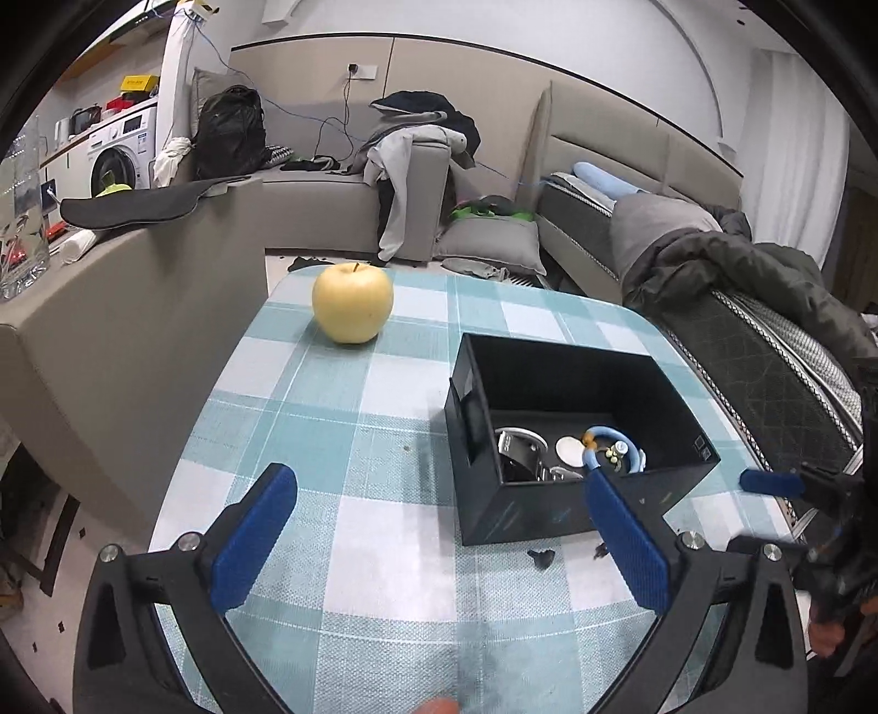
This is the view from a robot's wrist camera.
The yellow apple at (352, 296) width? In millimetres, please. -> 72 mm
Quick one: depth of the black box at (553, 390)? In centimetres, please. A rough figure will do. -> 27 cm
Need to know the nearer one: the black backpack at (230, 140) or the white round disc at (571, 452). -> The white round disc
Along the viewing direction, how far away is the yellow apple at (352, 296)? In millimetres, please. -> 269 mm
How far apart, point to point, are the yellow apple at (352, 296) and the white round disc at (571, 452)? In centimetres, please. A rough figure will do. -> 22 cm
